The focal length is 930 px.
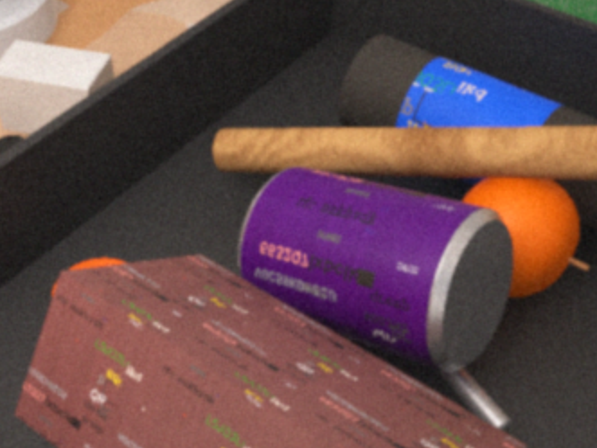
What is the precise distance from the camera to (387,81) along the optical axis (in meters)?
0.536

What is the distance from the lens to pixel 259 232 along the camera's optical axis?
0.432 m

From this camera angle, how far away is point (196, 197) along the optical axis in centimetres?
54.2

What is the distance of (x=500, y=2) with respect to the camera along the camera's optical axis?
1.864 ft

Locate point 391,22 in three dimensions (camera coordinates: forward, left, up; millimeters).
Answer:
(627, -61, 134)

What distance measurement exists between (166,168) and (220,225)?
6.1 centimetres

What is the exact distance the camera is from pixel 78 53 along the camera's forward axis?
57.2 centimetres

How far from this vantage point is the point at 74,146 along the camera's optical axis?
0.489 m

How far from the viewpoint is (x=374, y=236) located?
0.401 metres

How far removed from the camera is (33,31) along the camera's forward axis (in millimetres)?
637

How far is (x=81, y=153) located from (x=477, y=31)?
0.851 ft

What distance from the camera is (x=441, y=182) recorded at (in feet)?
1.820

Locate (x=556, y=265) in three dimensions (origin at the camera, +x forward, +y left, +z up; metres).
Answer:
(0.457, -0.124, -0.020)

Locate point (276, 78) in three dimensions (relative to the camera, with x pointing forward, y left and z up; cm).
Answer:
(62.7, 1.5, 9.8)
